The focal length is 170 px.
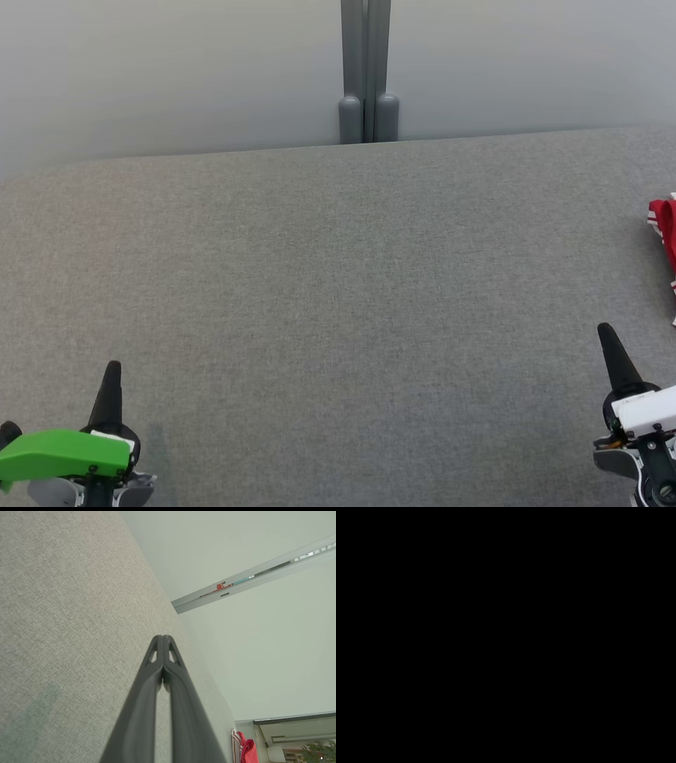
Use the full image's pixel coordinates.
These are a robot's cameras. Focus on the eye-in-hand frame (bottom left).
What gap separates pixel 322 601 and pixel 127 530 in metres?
0.794

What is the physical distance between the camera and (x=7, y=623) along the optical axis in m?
0.119

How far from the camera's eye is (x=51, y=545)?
167mm

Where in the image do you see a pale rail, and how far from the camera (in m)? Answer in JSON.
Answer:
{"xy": [223, 585], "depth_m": 0.713}

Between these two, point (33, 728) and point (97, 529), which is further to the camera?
point (97, 529)

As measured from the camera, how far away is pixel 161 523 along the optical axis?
60.3 cm

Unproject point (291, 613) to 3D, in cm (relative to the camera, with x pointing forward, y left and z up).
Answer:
(74.4, -53.0, 9.9)

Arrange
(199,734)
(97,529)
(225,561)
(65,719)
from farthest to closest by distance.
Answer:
1. (225,561)
2. (97,529)
3. (65,719)
4. (199,734)

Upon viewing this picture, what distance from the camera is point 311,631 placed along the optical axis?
782 mm

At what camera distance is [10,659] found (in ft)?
0.383

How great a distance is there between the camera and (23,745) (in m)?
0.113

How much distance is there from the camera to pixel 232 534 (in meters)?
0.595

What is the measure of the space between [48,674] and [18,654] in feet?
0.093

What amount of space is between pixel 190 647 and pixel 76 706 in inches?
13.95

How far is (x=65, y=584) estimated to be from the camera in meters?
0.171

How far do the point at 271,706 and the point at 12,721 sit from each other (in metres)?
1.352

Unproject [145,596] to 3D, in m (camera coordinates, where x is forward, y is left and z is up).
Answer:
(0.321, 0.041, 0.079)

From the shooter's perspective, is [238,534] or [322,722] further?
[322,722]
